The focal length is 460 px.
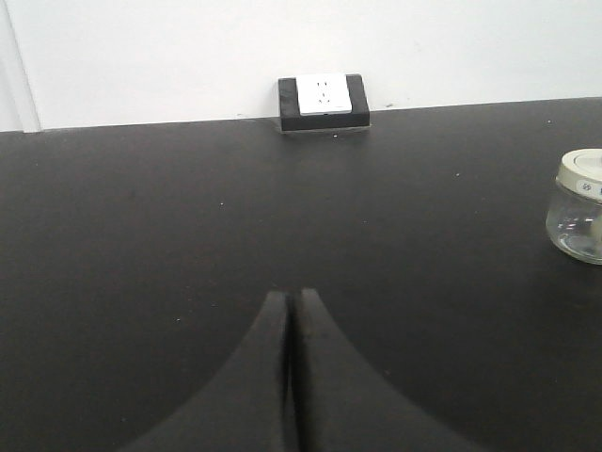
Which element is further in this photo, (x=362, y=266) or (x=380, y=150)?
(x=380, y=150)

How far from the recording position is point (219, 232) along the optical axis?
1.540ft

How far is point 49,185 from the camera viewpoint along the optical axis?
0.590m

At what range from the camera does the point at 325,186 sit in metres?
0.557

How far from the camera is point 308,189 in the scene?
55.4cm

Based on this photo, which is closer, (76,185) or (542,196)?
(542,196)

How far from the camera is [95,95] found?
2.605 ft

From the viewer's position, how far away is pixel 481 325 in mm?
337

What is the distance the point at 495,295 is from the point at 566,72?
657 mm

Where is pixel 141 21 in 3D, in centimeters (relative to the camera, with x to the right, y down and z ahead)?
(-23.8, -29.4, 74.6)

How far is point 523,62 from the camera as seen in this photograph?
32.51 inches

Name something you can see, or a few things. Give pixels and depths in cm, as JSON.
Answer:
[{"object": "jar", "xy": [577, 207], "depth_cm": 38.4}]

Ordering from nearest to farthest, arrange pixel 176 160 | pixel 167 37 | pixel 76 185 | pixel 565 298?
pixel 565 298 → pixel 76 185 → pixel 176 160 → pixel 167 37

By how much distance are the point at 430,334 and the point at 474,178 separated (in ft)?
0.954

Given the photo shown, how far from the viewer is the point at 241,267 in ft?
1.354

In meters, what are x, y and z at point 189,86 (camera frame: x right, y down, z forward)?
(-0.175, -0.206, 0.802)

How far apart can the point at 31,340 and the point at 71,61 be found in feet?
1.857
